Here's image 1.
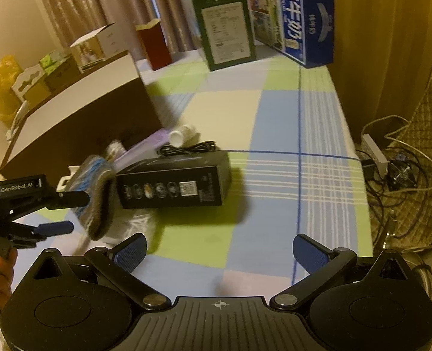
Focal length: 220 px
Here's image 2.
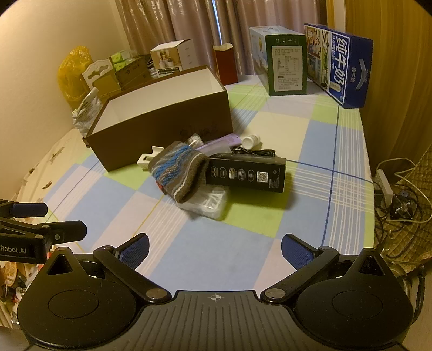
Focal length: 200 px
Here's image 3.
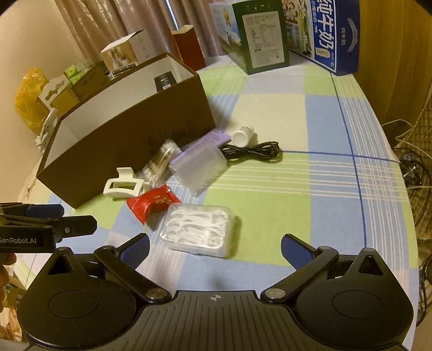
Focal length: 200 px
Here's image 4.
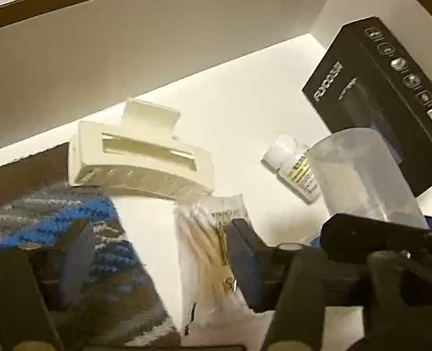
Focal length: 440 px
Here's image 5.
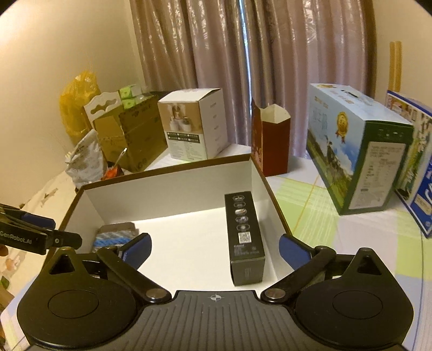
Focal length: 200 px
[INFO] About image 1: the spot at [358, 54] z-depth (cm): 52.1
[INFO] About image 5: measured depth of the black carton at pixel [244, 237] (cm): 25.5
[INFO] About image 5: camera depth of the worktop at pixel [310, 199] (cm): 39.8
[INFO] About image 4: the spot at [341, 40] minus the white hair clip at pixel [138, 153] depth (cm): 4.6
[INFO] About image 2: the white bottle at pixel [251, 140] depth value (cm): 39.4
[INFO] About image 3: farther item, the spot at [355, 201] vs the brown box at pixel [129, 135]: brown box at pixel [129, 135]
